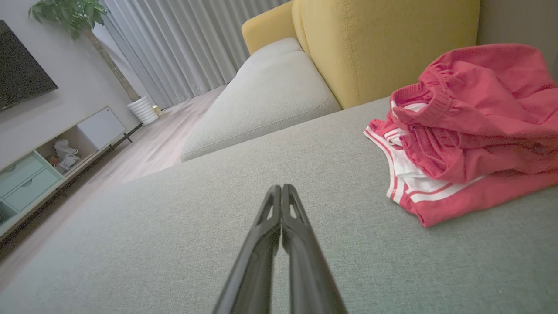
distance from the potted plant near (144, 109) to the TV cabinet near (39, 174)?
Approx. 1.77 metres

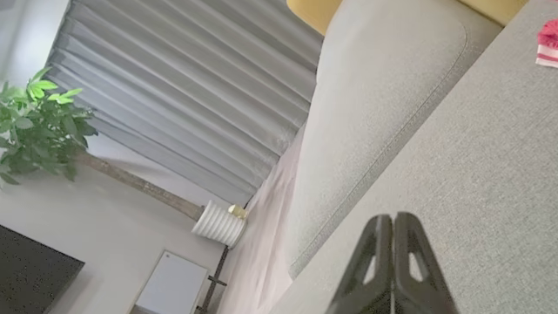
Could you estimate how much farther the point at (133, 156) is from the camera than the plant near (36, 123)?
Approx. 0.98 metres

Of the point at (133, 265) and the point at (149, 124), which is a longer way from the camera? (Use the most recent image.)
The point at (149, 124)

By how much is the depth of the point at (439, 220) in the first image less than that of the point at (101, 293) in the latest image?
2.93 metres

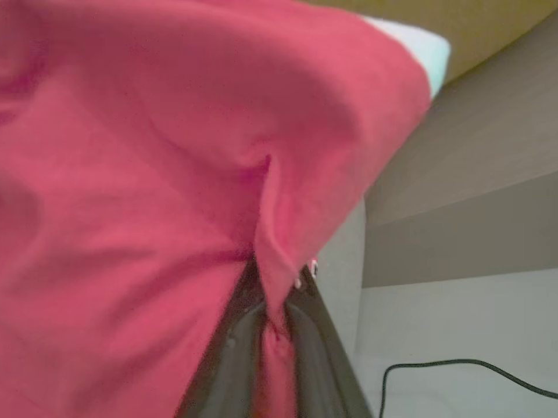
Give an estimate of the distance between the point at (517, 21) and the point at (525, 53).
Approx. 0.05 metres

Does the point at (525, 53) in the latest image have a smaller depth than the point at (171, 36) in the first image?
Yes

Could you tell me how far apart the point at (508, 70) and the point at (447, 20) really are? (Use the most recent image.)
Approx. 0.10 metres

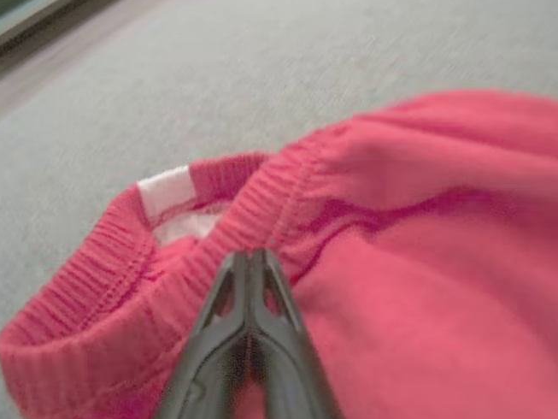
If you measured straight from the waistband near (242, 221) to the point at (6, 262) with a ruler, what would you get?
Approx. 0.18 metres

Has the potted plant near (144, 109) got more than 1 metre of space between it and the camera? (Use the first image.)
Yes

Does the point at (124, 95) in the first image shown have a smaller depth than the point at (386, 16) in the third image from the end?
No

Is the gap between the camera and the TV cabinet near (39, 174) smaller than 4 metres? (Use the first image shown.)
Yes

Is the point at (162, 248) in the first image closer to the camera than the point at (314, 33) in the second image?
Yes

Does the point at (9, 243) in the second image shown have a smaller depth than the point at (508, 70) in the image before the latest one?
No

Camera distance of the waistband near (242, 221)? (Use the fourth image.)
Approx. 0.11 metres

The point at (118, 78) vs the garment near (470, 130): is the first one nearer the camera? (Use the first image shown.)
No

